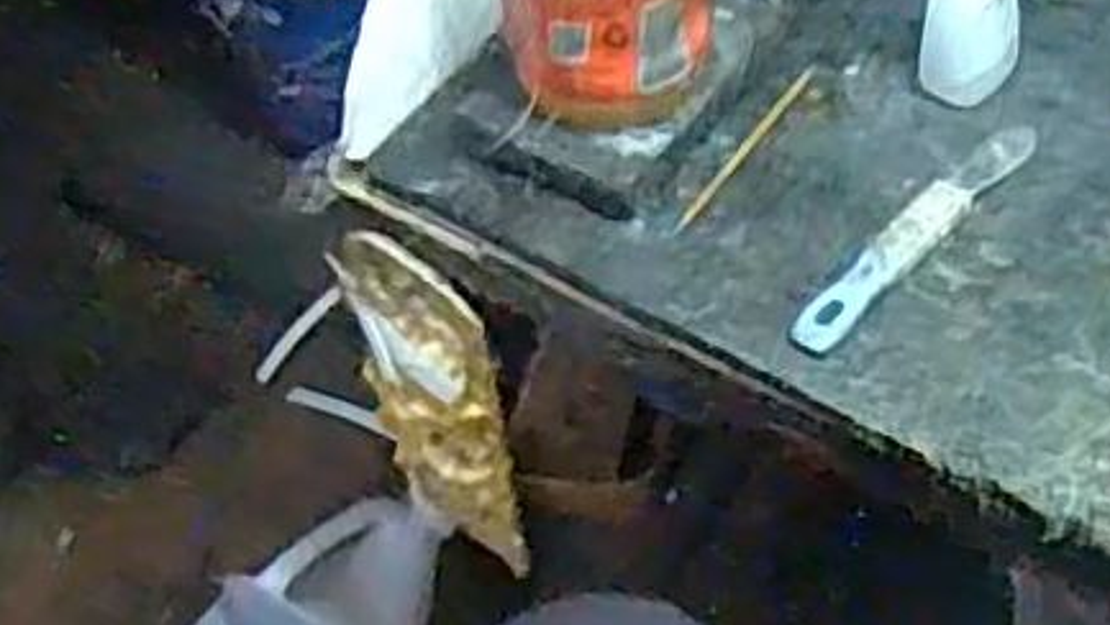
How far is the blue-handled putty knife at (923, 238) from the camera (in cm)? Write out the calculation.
Opposite edges: (798, 347), (1024, 126)
True span across the line of sight ≈ 11.8 cm
Span in pixels = √((1024 - 798)² + (347 - 126)²) = 316 px
Focal length ≈ 1490 px
Distance = focal length × true span / span in pixels = 1490 × 11.8 / 316 = 55.6 cm
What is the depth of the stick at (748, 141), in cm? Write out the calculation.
Opposite edges: (815, 68), (675, 231)
True span across the line of sight ≈ 8.5 cm
Span in pixels = √((815 - 675)² + (231 - 68)²) = 215 px
Distance = focal length × true span / span in pixels = 1490 × 8.5 / 215 = 58.9 cm
